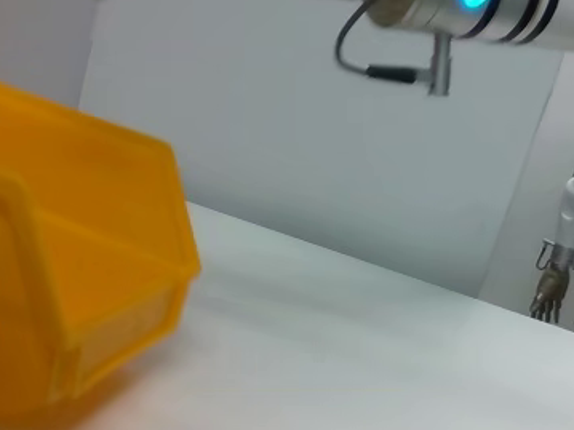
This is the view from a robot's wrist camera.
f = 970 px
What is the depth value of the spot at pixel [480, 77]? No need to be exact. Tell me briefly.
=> That's 82 cm.
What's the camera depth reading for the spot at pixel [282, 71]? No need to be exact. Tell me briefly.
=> Its depth is about 86 cm.
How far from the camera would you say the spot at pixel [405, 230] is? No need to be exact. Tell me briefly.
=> 86 cm from the camera.
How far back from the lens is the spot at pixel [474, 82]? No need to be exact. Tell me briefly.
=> 82 cm from the camera.
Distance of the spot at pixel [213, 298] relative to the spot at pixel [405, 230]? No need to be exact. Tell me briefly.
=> Looks like 26 cm.
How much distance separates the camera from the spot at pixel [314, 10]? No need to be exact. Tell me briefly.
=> I'd say 84 cm.
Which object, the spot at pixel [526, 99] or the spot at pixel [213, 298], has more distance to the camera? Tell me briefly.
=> The spot at pixel [526, 99].
